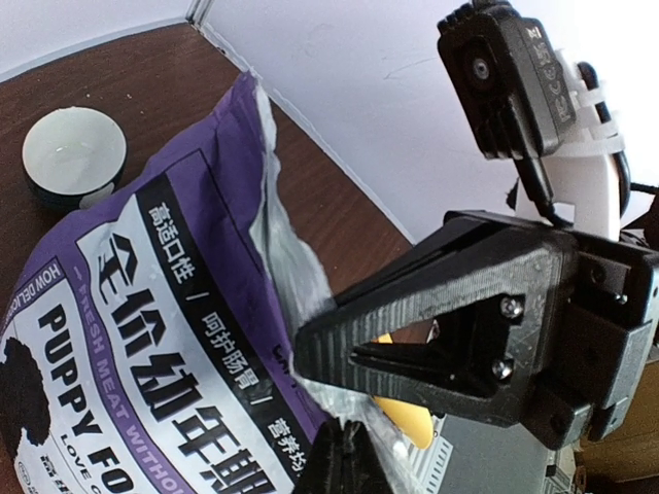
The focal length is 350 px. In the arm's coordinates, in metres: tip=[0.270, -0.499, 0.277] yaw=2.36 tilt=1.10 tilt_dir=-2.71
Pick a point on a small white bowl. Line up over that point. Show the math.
Small white bowl: pixel (74, 149)
Spot straight below the gripper: (182, 435)
Error right in the image ≈ -0.196 m
Error up in the image ≈ 0.246 m
Image right, in the arm's axes = (cos(yaw), sin(yaw)) = (cos(2.36), sin(2.36)) = (-0.710, 0.704)
Image up, in the arm's axes = (-sin(yaw), cos(yaw)) = (-0.704, -0.710)
Move = error right * image right + error up * image up = -0.196 * (-0.710, 0.704) + 0.246 * (-0.704, -0.710) = (-0.034, -0.313) m
Goal = tip + move = (0.270, -0.499) + (-0.034, -0.313) = (0.236, -0.812) m
Distance to move = sqrt((-0.034)^2 + (-0.313)^2) = 0.315 m
Lined up already (within 0.02 m)? 0.315 >= 0.02, so no
